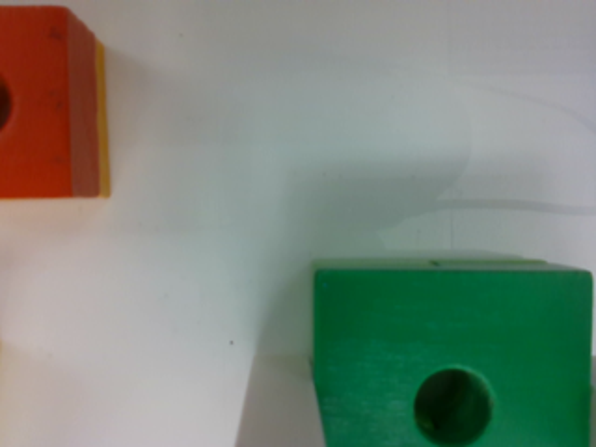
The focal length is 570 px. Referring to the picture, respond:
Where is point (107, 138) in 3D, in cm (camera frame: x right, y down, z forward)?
(-5.0, -2.2, 14.8)

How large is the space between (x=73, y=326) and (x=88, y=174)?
0.04 metres

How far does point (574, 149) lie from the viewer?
0.508 feet

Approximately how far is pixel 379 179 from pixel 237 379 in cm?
6.5

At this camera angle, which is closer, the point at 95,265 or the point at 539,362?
the point at 539,362

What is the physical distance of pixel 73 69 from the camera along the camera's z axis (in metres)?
0.12

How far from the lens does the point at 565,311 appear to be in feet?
0.42

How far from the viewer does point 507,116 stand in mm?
154

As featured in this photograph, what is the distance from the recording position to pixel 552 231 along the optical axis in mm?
156

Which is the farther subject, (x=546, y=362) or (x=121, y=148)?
(x=121, y=148)

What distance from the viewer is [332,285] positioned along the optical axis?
0.410 feet

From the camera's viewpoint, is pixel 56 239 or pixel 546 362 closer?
pixel 546 362

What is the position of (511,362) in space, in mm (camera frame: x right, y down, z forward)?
(47, 31, 128)

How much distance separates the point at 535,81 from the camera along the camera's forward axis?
154 mm

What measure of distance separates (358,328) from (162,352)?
5.7cm

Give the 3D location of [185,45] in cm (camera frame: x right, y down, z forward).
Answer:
(-3.0, -4.6, 14.9)

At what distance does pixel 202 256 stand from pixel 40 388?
0.06 metres

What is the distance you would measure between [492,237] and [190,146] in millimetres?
84

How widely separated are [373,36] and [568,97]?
5.5cm

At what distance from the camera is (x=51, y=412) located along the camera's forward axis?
0.497 feet

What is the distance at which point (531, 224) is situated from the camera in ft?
0.51
